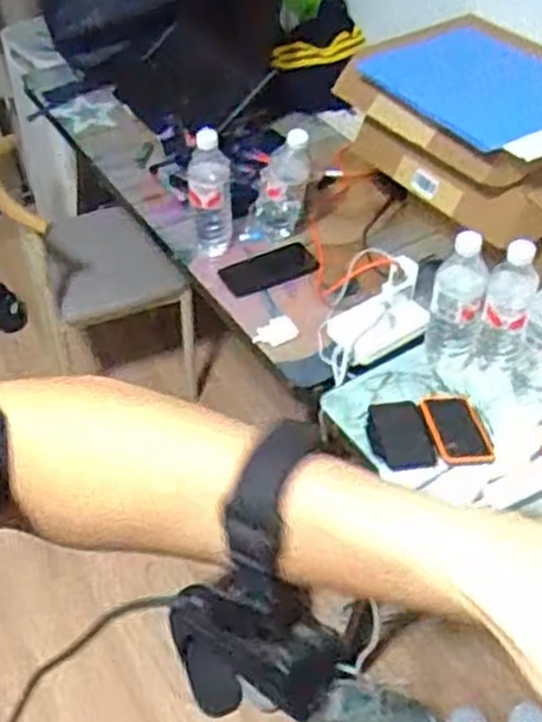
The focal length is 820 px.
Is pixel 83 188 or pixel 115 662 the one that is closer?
pixel 115 662

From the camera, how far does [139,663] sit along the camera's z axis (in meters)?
1.600

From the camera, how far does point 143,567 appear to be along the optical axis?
1.740 metres

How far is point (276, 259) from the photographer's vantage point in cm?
136.5

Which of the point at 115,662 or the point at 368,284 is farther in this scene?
the point at 115,662

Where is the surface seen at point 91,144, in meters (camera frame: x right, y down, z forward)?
(-0.353, -0.425, 1.576)

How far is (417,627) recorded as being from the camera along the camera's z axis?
1.665 metres

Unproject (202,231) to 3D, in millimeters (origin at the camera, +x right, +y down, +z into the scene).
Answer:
(-113, -216, 1355)

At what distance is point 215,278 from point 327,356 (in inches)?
11.16

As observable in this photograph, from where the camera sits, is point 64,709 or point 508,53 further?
point 64,709

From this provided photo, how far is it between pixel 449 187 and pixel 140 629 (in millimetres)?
1005

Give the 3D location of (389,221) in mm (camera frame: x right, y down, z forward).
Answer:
(209, -246, 1449)

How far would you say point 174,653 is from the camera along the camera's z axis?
63.42 inches

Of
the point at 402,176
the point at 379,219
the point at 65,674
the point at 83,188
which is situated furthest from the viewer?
the point at 83,188

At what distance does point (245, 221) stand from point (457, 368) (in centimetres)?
46.7

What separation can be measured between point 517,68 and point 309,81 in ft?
1.450

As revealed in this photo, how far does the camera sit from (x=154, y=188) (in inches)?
59.36

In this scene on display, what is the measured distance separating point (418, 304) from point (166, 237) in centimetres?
45.3

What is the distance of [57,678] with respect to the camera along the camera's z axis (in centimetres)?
158.5

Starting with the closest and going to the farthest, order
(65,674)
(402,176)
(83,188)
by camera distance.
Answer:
1. (402,176)
2. (65,674)
3. (83,188)

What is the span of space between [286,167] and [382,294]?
0.248 m

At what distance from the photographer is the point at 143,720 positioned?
1557 millimetres

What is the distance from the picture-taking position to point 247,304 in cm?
128.9
